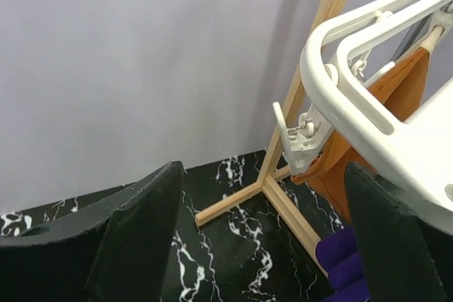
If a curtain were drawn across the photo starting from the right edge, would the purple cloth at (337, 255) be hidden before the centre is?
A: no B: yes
B
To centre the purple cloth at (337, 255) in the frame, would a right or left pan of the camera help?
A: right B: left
A
